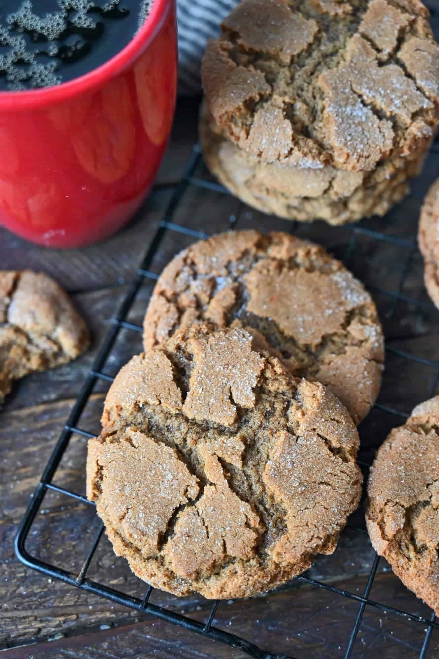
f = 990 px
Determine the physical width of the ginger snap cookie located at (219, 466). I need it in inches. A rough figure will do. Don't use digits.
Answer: Three inches.
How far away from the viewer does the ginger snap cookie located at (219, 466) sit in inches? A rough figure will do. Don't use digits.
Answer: Eleven inches.
